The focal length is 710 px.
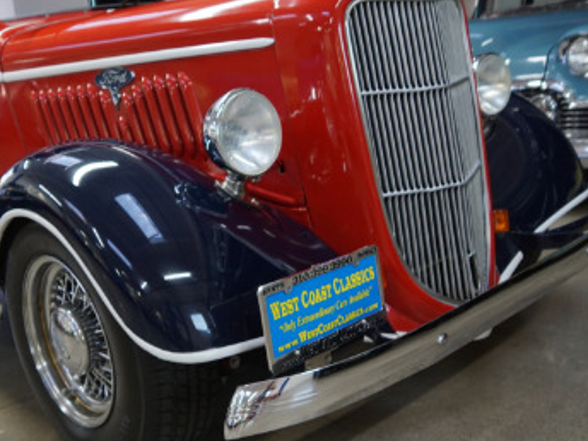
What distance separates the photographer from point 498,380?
2.37m

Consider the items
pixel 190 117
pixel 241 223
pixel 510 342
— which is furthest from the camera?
pixel 510 342

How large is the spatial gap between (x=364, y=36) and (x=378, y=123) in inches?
9.0

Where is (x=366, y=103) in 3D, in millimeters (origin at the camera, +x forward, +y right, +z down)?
(1889, 186, -304)

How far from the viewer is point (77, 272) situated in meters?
1.75

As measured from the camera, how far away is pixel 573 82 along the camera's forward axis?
14.0 ft

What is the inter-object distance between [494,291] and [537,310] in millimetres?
1151

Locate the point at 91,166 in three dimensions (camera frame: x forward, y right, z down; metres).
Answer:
(1.80, -0.52, -0.14)

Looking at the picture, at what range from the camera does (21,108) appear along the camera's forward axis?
8.04ft

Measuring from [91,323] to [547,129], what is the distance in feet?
6.45

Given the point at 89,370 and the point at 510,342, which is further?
the point at 510,342

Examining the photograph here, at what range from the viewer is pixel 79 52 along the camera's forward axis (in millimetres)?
2225

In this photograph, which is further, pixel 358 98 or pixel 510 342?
pixel 510 342

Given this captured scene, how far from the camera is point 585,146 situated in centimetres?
416

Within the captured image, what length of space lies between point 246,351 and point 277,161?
581mm

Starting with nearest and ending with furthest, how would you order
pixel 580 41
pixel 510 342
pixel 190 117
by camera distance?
pixel 190 117 → pixel 510 342 → pixel 580 41

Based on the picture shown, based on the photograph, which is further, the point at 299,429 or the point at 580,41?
the point at 580,41

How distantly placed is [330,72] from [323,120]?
0.12 meters

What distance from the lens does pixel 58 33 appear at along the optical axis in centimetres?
231

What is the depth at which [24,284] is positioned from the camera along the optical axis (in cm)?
202

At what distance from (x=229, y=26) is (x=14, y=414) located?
1486 mm

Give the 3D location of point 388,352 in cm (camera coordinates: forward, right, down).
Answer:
(162, 21, 29)

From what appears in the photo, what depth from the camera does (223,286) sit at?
5.22ft
